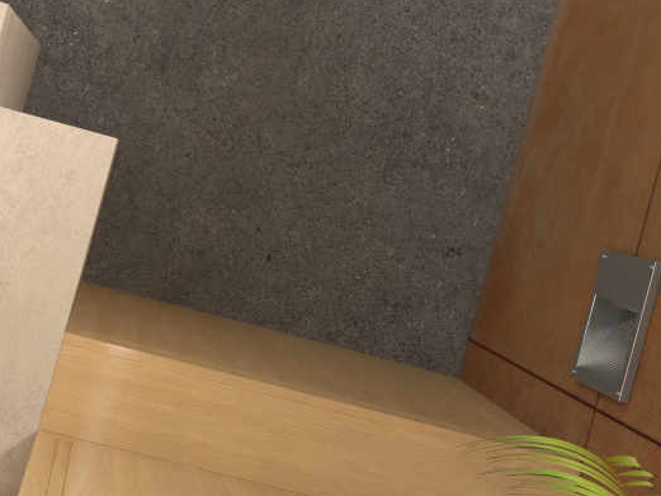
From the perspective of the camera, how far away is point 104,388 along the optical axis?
6.65 feet

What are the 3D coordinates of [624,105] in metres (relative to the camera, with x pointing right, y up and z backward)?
(0.61, 0.30, -2.40)

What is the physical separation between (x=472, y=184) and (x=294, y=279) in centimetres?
52

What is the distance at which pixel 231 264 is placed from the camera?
285 cm

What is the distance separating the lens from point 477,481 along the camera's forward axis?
217cm

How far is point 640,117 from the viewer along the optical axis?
2321 millimetres

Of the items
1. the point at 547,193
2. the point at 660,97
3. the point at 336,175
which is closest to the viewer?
the point at 660,97

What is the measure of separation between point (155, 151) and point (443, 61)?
30.6 inches

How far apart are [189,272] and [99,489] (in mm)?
1105

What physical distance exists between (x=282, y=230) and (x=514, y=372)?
672 millimetres

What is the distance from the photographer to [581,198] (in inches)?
98.5

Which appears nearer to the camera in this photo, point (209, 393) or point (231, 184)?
point (209, 393)

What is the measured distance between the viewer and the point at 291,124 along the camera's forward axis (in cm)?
285

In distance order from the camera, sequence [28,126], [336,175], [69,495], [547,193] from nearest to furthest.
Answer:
[69,495]
[28,126]
[547,193]
[336,175]

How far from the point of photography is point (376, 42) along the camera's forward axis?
287 centimetres

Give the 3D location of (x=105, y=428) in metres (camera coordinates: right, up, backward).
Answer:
(-0.41, -0.32, -2.03)

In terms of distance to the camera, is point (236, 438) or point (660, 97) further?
point (660, 97)

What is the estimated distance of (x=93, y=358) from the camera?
202cm

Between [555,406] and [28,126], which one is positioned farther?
[555,406]

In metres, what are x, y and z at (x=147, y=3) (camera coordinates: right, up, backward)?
(-0.46, 0.61, -2.76)

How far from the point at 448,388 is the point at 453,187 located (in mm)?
536

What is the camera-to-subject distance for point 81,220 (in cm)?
199

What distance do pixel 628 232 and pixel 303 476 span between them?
0.78 meters
